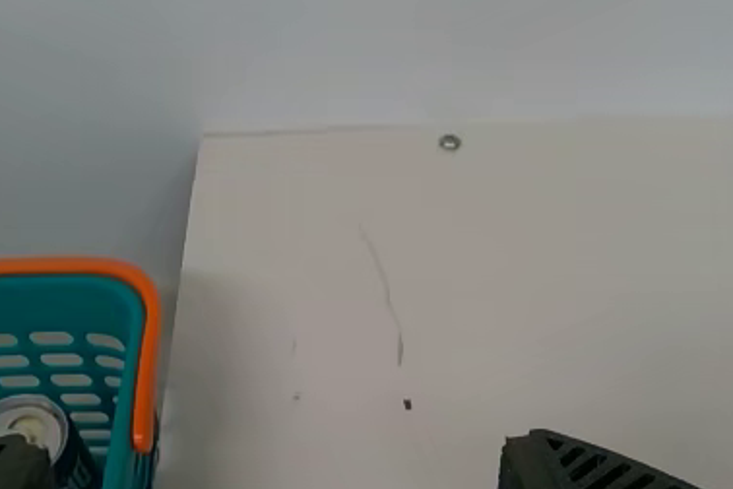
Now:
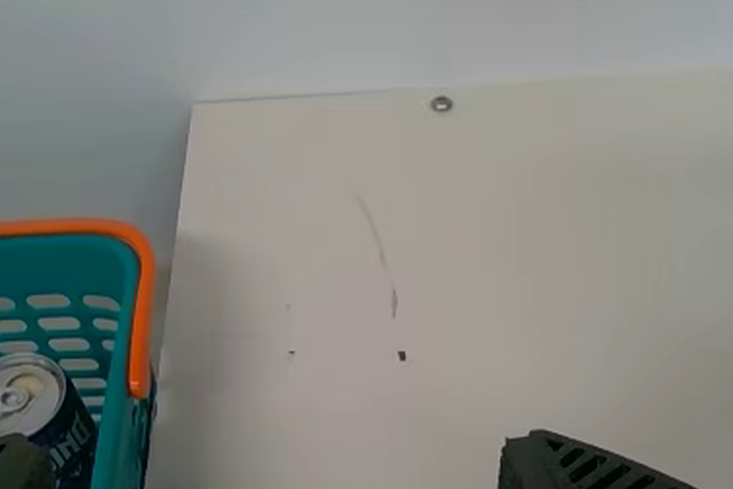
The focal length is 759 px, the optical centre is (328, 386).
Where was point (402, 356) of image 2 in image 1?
[407, 404]
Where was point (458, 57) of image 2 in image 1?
[466, 95]
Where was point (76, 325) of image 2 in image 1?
[79, 361]
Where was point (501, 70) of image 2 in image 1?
[509, 108]
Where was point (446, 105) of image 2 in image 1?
[454, 143]
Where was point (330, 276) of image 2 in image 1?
[336, 317]
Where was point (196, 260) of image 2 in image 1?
[201, 299]
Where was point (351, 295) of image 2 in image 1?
[357, 338]
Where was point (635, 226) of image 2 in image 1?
[642, 270]
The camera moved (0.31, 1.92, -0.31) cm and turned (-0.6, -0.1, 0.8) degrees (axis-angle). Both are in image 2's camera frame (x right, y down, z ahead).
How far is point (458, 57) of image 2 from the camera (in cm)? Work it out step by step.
Match in image 1: (466, 95)
Lens distortion: small
With the camera's turn undone = (466, 95) rotated by (0.6, 0.1, -0.8) degrees = (464, 84)
Parallax in y = 84 - 57 = 27 px
Pixels from centre = 84 - 386 = -302 px
Depth = (focal length * move down - pixels from centre * move ahead) / parallax = (759 * 1.92 - (-302) * (-0.31)) / 27 = (1457.28 - 93.62) / 27 = 1363.66 / 27 = 50.5 cm
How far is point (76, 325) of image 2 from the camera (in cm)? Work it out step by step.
Match in image 1: (79, 361)
Lens distortion: small
With the camera's turn undone = (79, 361) rotated by (0.6, 0.1, -0.8) degrees = (80, 357)
Parallax in y = 357 - 325 = 32 px
Pixels from centre = 357 - 386 = -29 px
Depth = (focal length * move down - pixels from centre * move ahead) / parallax = (759 * 1.92 - (-29) * (-0.31)) / 32 = (1457.28 - 8.99) / 32 = 1448.29 / 32 = 45.3 cm
